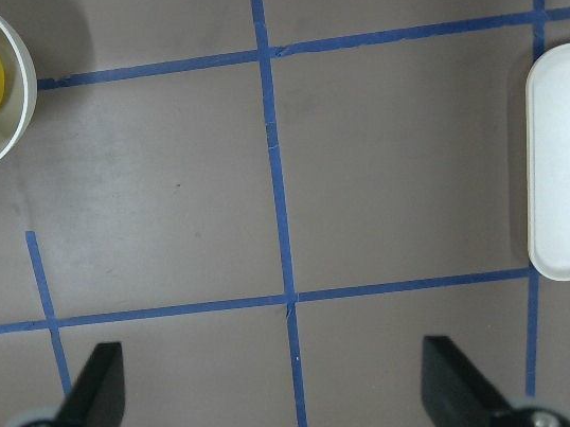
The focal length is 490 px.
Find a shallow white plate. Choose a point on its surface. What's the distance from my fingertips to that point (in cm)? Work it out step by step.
Where the fingertips would meet: at (269, 350), depth ≈ 16.0 cm
Shallow white plate: at (547, 87), depth ≈ 43.1 cm
Ahead = object depth − fingertip depth = 43.1 − 16.0 = 27.1 cm
Right of the fingertips ≈ 26.4 cm
Down from the fingertips ≈ -13.3 cm
Straight-line distance = √(ahead² + right² + down²) = √(27.1² + 26.4² + (-13.3)²) = 40.1 cm
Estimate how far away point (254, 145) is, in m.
0.45
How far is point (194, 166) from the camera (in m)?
0.46
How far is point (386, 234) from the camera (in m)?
0.47
